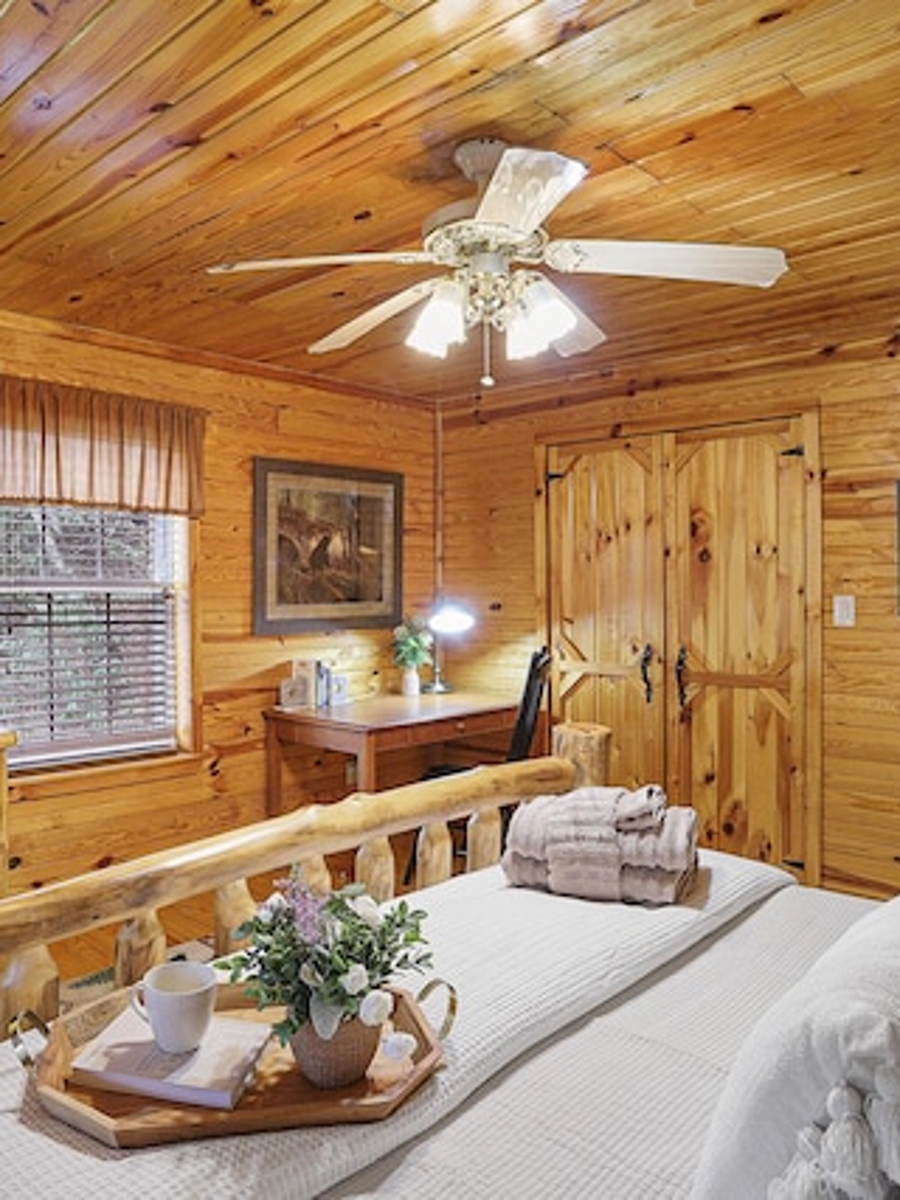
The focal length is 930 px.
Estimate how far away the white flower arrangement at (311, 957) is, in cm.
124.9
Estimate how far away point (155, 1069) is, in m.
1.280
